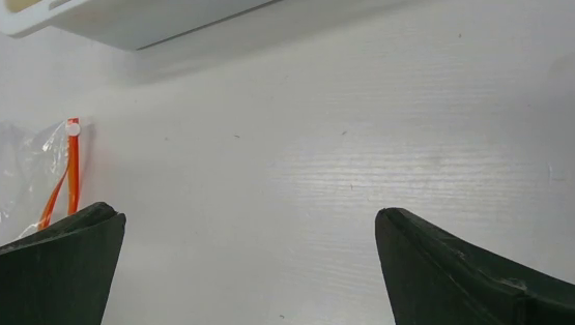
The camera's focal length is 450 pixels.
Tell me how much more distant the surface at (393, 119) is than the surface at (530, 292).
A) 609 mm B) 283 mm

B) 283 mm

Tell me how much more distant the surface at (206, 16) is than the surface at (508, 68).
A) 107 mm B) 69 mm C) 166 mm D) 258 mm

A) 107 mm

Tell me how much more distant the surface at (58, 41) is than the surface at (280, 59).
A) 170 mm B) 299 mm

A) 170 mm

Find the distance between the surface at (364, 110) and the camera.
A) 209 mm B) 1207 mm C) 375 mm D) 673 mm

C) 375 mm

